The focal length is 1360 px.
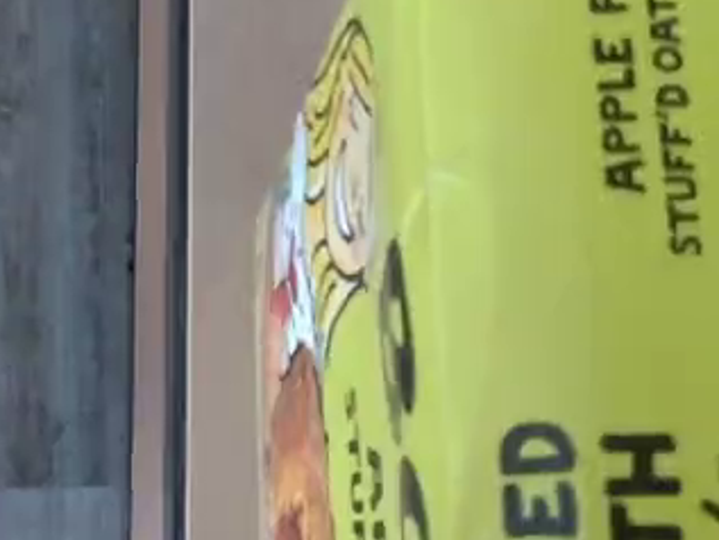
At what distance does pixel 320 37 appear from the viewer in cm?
30.2

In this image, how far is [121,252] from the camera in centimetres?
101.9

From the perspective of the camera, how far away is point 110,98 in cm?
104.8

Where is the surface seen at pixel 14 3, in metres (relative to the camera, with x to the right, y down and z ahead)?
(-0.269, -0.208, 1.053)

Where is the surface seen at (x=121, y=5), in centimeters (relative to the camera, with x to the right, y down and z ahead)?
(-18.8, -20.8, 106.9)

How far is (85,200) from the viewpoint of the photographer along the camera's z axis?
1.02 m

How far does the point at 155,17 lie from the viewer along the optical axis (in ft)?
3.25

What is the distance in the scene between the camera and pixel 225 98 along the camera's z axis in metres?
0.29

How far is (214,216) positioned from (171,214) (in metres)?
0.03

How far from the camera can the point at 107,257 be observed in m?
1.02

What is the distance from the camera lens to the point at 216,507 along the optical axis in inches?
10.74

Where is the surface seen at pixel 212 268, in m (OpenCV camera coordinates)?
(-0.031, 0.000, 0.285)

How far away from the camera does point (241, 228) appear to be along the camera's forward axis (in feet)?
0.94

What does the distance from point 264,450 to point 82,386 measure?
2.464 ft

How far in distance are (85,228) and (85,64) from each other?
0.13m

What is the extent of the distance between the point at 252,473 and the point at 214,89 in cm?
8.3
